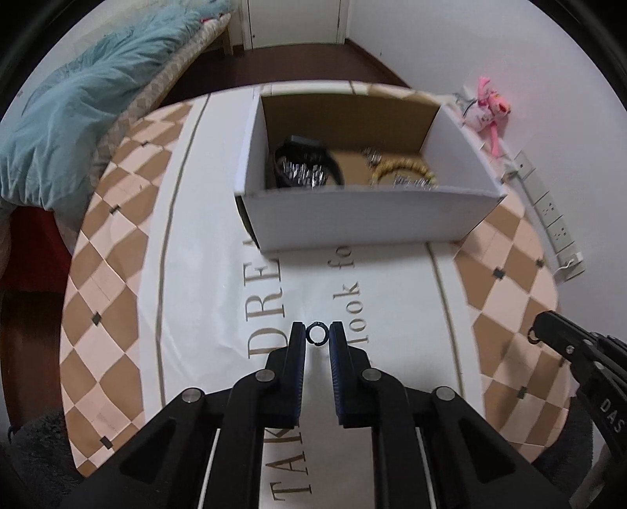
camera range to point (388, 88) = 30.7 centimeters.
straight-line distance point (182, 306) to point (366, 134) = 22.9 centimeters.
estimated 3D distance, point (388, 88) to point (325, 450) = 47.1 centimeters.
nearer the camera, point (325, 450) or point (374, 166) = Point (325, 450).
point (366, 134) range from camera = 21.2 centimeters.
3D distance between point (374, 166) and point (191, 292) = 20.1 centimeters.
